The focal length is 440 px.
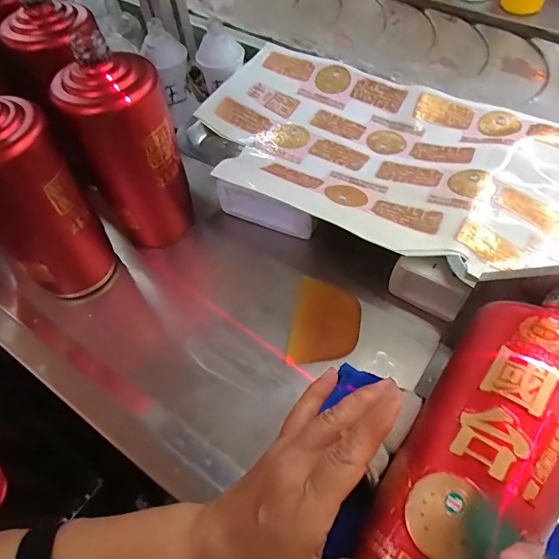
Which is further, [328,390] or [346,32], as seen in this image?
[346,32]

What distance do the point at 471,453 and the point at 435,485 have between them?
0.024 meters

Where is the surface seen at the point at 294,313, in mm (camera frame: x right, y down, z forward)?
(14, 31, 391)

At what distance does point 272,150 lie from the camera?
1.511ft

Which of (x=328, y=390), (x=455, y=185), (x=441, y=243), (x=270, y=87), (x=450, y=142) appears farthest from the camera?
(x=270, y=87)

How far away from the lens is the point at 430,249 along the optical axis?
14.19 inches

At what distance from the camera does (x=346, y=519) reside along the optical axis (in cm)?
24.8

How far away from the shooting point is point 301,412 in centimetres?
29.2

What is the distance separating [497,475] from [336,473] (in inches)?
3.05

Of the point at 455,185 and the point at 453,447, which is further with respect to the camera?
the point at 455,185

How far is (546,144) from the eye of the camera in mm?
419

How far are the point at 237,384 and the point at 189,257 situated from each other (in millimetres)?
144

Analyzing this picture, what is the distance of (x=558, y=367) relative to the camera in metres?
0.221

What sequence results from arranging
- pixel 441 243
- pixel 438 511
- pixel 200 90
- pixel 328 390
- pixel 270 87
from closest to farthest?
pixel 438 511, pixel 328 390, pixel 441 243, pixel 270 87, pixel 200 90

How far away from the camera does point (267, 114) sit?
0.490 metres

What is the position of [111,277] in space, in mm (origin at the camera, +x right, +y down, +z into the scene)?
(-166, -3, 432)

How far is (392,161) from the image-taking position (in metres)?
0.443

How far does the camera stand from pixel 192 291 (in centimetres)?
41.7

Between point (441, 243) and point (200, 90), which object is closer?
point (441, 243)

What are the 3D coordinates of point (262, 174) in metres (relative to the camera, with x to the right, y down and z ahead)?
(-0.016, -0.102, 0.425)

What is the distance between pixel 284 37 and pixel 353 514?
1.928 ft

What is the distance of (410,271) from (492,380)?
15.8 cm

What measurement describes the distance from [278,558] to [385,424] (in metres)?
0.088
